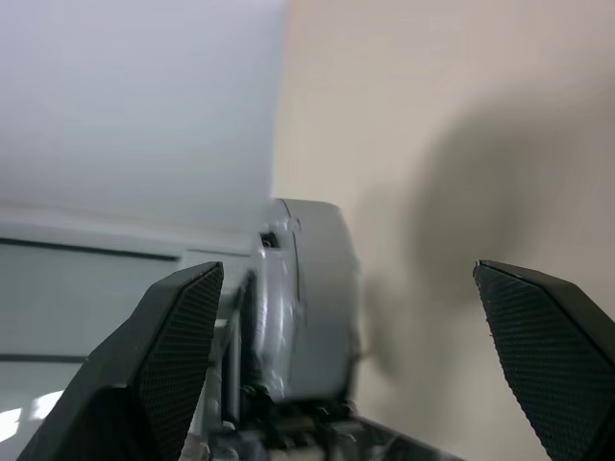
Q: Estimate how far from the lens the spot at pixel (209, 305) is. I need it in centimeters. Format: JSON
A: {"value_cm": 9.1}
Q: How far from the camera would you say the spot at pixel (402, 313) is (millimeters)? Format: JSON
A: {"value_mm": 240}
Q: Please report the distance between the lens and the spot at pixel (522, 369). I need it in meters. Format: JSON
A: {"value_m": 0.080}
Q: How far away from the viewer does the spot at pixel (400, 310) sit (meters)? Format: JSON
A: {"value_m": 0.241}
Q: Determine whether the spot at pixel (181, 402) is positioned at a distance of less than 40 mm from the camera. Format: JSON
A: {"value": false}
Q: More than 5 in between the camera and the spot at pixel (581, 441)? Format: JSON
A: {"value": false}
